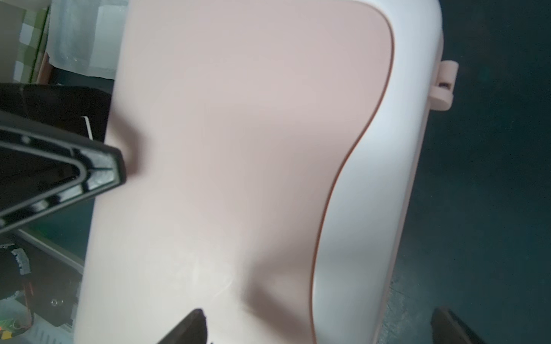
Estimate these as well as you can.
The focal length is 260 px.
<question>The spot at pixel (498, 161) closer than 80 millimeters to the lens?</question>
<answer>No.</answer>
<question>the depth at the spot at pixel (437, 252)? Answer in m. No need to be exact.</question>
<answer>0.21 meters.</answer>
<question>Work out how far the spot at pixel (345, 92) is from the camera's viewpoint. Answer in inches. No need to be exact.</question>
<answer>4 inches.</answer>
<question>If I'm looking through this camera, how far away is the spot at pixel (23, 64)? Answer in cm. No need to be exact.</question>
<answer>41 centimeters.</answer>
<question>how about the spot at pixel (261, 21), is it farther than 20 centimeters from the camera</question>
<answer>No.</answer>
